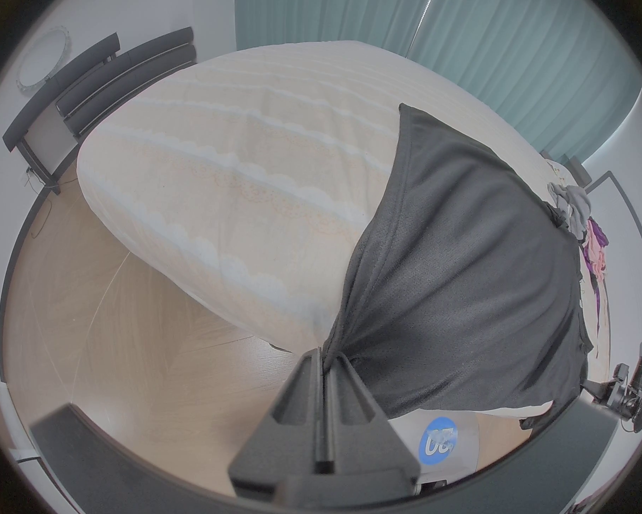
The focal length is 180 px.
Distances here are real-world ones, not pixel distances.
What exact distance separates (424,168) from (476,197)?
72 mm

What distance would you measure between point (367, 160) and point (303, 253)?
0.115 metres

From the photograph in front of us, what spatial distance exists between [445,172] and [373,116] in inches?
4.83

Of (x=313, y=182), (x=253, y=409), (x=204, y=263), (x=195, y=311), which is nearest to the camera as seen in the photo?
(x=204, y=263)

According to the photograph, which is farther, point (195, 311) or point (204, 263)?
point (195, 311)

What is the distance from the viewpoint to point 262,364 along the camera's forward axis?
1.440ft

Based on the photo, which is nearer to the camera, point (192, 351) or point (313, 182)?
point (313, 182)

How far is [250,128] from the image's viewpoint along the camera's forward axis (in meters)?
0.159

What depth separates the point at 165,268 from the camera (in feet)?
0.460

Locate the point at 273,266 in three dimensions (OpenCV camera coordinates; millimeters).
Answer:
(-30, 6, 115)

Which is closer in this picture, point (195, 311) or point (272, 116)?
point (272, 116)

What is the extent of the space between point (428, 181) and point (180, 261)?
0.748 feet

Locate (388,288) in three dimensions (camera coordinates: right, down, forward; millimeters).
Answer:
(45, 21, 117)

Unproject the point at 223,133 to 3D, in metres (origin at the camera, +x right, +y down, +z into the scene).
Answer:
(-0.099, -0.125, 0.152)

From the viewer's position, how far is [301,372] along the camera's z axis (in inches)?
2.78

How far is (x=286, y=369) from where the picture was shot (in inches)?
17.50

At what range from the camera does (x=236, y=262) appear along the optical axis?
0.373ft

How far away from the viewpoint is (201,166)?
0.437ft

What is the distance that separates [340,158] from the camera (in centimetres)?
15.7

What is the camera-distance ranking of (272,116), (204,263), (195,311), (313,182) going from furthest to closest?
(195,311) > (272,116) > (313,182) > (204,263)

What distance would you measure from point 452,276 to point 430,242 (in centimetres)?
3.4

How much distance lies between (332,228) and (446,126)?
300mm

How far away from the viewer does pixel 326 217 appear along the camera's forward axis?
0.130 m
